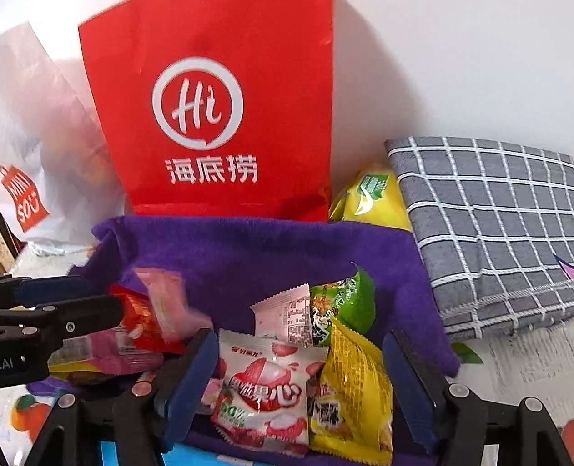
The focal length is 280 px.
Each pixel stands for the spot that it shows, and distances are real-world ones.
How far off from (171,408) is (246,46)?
22.3 centimetres

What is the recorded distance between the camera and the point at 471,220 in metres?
0.245

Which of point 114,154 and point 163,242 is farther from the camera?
point 163,242

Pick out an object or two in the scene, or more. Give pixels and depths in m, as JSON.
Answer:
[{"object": "folded grey checked cloth", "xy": [499, 224], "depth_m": 0.243}, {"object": "red paper bag", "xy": [213, 110], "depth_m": 0.214}, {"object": "yellow packet", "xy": [352, 402], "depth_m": 0.130}, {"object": "white strawberry packet", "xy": [268, 387], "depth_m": 0.147}, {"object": "yellow pouch", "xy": [367, 197], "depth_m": 0.282}]

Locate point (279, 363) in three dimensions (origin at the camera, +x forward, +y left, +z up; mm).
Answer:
(157, 5, -79)

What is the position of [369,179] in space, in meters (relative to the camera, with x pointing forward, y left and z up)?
(0.297, -0.090, 0.061)

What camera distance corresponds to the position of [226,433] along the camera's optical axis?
137 mm

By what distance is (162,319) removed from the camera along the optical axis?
190mm

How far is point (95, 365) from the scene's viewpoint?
14.4 centimetres

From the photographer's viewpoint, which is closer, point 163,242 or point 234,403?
point 234,403

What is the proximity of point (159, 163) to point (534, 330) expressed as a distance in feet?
1.377

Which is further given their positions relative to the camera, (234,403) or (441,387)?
(234,403)

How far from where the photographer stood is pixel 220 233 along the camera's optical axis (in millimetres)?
286

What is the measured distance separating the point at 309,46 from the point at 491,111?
266 millimetres

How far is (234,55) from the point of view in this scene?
182 mm

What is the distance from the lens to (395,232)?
0.839 ft

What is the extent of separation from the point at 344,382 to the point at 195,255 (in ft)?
0.678

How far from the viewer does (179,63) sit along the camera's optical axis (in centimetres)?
18.6
